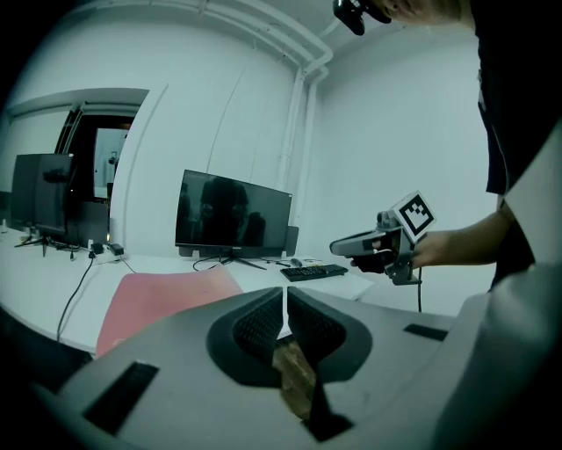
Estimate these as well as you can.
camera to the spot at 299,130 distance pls 43.5 inches
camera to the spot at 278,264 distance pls 33.7 inches
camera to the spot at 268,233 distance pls 31.1 inches
